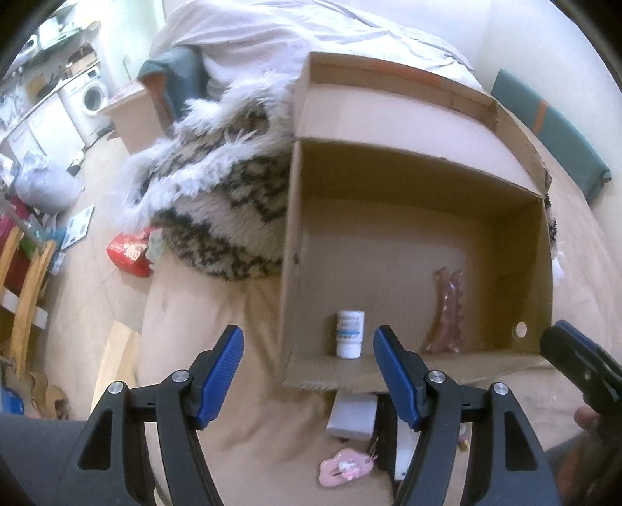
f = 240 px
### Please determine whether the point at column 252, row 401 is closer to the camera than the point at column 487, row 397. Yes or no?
no

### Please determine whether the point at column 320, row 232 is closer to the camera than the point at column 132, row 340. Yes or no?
yes

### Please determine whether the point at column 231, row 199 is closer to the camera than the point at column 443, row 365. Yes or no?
no

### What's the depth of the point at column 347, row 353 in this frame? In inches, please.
8.7

